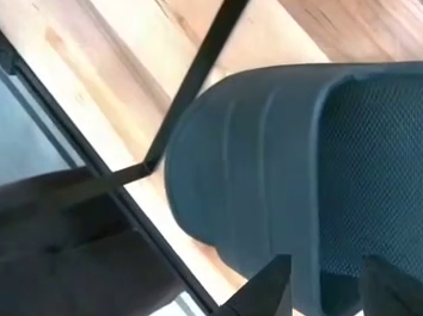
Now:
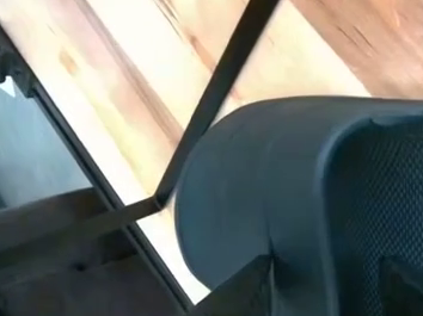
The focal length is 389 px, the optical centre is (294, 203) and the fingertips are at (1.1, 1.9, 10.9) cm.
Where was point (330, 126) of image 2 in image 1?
[320, 83]
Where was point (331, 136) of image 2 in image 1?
[322, 90]
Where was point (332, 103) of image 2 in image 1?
[310, 67]
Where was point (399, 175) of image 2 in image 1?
[370, 120]
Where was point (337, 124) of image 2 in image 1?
[325, 80]
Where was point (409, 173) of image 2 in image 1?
[378, 117]
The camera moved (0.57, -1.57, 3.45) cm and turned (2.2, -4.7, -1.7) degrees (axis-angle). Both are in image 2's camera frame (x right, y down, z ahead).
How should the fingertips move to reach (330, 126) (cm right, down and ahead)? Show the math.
Same point in image 1: (320, 83)
Lens distortion: small
Corrected for the turn = (320, 83) rotated by (-2.2, 4.7, 1.7) degrees = (355, 99)
Disparity in y = 99 - 126 = -27 px
Pixels from centre = 99 - 203 = -104 px
Depth = (focal length · move down - pixels from centre · move ahead) / disparity = (389 · (-1.57) - (-104) · 3.45) / (-27) = (-610.73 - (-358.8)) / (-27) = -251.93 / (-27) = 9.3 cm
Right of the camera = (x - centre x) · depth / focal length = (330 - 294) · 9.3 / 389 = 0.9 cm
Down from the camera = (y - centre y) · depth / focal length = (126 - 203) · 9.3 / 389 = -1.8 cm
Offset = (right, down, depth) - fingertips = (0.9, -1.8, 9.3) - (1.1, 1.9, 10.9) = (-0.2, -3.7, -1.6) cm
Between the fingers? no
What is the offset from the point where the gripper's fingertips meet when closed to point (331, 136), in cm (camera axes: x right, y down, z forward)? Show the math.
Same point in image 1: (322, 90)
Lens distortion: small
Corrected for the turn = (322, 90) rotated by (-2.2, 4.7, 1.7) degrees = (357, 106)
Disparity in y = 106 - 136 = -30 px
Pixels from centre = 106 - 203 = -97 px
Depth = (focal length · move down - pixels from centre · move ahead) / disparity = (389 · (-1.57) - (-97) · 3.45) / (-30) = (-610.73 - (-334.65)) / (-30) = -276.08 / (-30) = 9.2 cm
Right of the camera = (x - centre x) · depth / focal length = (331 - 294) · 9.2 / 389 = 0.9 cm
Down from the camera = (y - centre y) · depth / focal length = (136 - 203) · 9.2 / 389 = -1.6 cm
Offset = (right, down, depth) - fingertips = (0.9, -1.6, 9.2) - (1.1, 1.9, 10.9) = (-0.2, -3.5, -1.7) cm
Between the fingers? no
